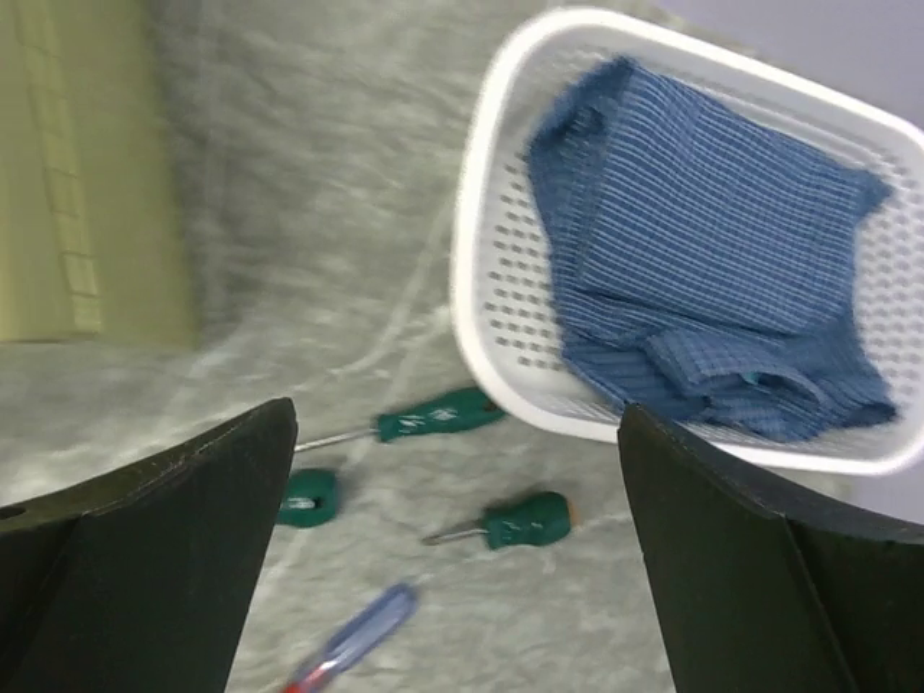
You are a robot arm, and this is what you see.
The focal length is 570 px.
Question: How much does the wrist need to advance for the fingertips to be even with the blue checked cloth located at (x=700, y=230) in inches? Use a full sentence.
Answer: Along where the gripper points, the separation between its tips and the blue checked cloth is 8.4 inches.

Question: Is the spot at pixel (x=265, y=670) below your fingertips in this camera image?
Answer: Yep.

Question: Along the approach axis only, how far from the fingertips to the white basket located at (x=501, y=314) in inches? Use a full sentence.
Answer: Only counting the approach direction, the white basket is forward of the fingertip plane by 6.6 inches.

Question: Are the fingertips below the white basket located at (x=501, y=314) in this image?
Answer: Yep.

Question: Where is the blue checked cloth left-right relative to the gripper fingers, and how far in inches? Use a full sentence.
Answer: In the left-right direction, the blue checked cloth is displaced from the claw by 6.0 inches to the right.

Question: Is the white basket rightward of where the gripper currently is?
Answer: yep

